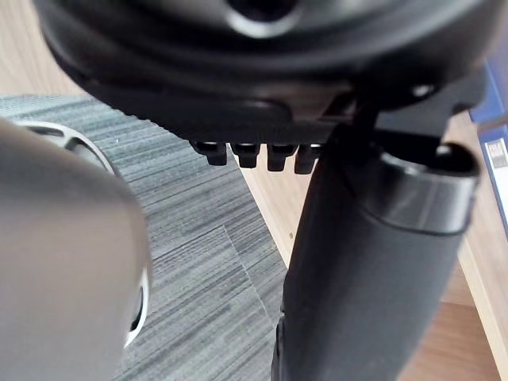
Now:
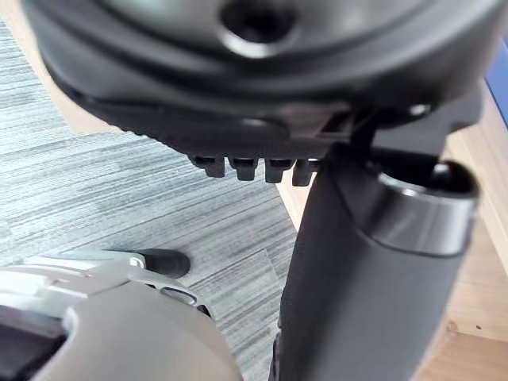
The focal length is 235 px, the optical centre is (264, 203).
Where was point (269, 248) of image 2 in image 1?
[228, 224]
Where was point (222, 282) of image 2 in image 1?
[176, 262]
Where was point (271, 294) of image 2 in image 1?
[230, 271]
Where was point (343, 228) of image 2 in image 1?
on the gripper
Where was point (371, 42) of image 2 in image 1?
moved
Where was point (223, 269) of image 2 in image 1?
[177, 248]
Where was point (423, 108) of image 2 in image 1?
moved
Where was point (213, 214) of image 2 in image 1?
[164, 189]
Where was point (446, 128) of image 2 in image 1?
moved
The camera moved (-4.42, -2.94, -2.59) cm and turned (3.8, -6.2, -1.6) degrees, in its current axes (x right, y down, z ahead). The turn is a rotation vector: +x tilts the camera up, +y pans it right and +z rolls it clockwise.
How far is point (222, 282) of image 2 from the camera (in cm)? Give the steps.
Same point in image 1: (176, 262)
Lens distortion: small
Corrected for the turn = (176, 262) rotated by (-3.8, 6.2, 1.6) degrees = (201, 274)
Shift in x = 201 - 222 = -21 px
Pixels from centre = 201 - 264 = -63 px
Depth = (focal length × move right - pixels from centre × move ahead) / shift = (235 × (-4.42) - (-63) × (-2.59)) / (-21) = (-1038.7 - 163.17) / (-21) = -1201.87 / (-21) = 57.2 cm
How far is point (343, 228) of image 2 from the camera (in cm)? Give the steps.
Same point in image 1: it moves with the camera, so can't triangulate
Depth by eye ≈ 4.7 cm
